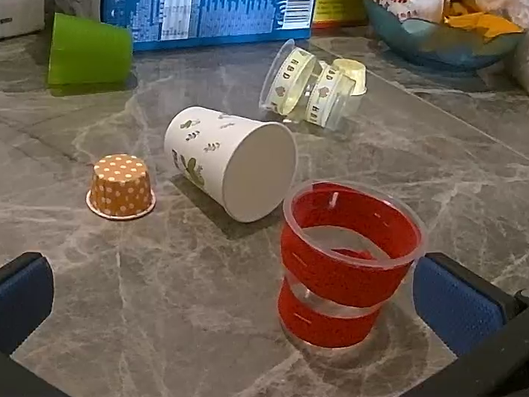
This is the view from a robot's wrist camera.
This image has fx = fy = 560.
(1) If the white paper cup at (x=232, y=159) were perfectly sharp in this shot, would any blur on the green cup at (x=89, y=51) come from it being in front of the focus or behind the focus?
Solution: behind the focus
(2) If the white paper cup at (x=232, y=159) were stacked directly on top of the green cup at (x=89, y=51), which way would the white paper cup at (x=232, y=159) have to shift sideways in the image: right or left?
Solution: left
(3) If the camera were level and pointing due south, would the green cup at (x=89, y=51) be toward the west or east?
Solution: east
